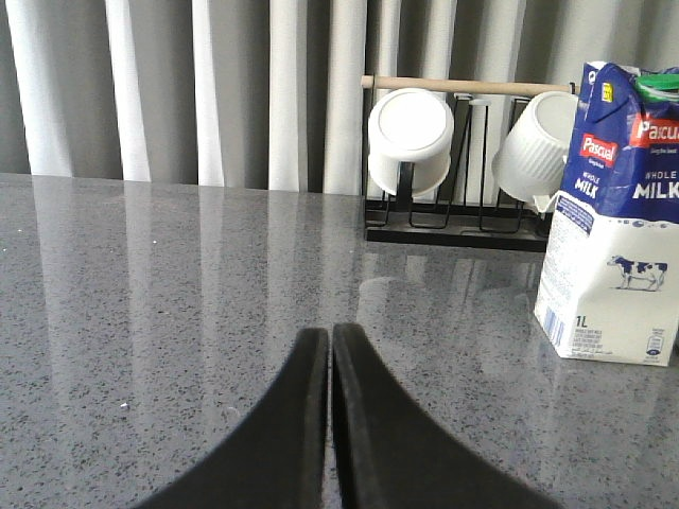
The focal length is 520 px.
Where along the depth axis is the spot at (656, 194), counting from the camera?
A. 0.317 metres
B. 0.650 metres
A
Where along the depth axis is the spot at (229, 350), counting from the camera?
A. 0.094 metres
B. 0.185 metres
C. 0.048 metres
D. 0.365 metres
D
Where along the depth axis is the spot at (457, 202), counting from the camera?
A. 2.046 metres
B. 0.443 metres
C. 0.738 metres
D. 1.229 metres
C
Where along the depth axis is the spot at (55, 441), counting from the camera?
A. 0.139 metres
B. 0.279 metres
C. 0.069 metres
B
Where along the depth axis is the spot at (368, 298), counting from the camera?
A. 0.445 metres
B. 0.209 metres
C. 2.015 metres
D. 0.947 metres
A
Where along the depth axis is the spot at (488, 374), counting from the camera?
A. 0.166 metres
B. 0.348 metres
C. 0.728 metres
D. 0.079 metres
B
